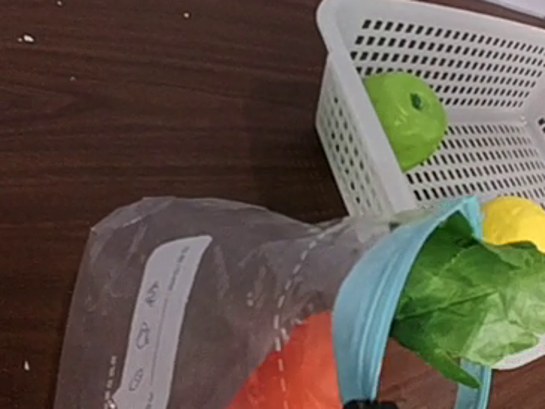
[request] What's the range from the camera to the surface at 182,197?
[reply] roughly 327 millimeters
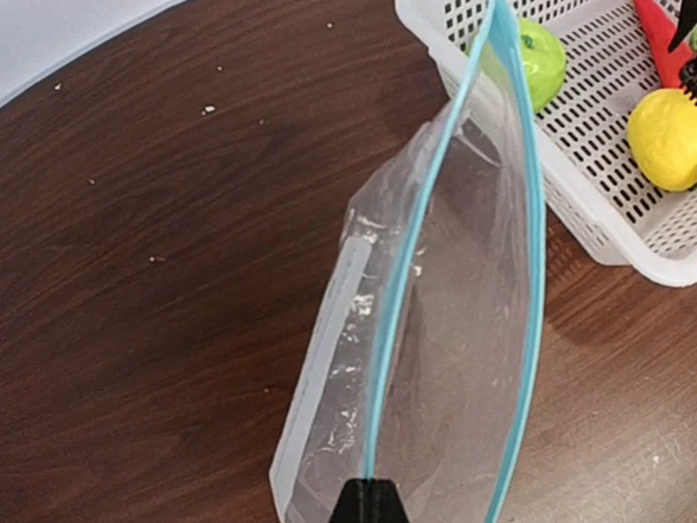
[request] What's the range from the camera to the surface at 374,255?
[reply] roughly 331 millimeters
